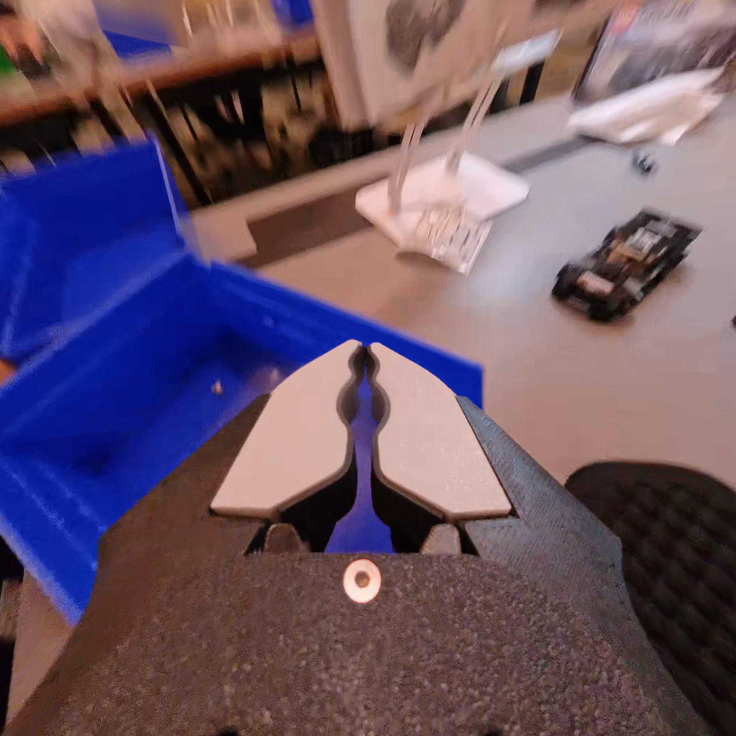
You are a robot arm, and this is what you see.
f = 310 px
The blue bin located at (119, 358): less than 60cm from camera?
yes
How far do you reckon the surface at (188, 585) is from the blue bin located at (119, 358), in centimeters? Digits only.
29.3
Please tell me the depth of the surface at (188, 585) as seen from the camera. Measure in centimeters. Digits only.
4.8
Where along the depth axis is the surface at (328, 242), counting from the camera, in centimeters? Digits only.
43.8
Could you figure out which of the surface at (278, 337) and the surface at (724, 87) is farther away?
surface at (724, 87)
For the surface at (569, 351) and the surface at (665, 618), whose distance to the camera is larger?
surface at (569, 351)
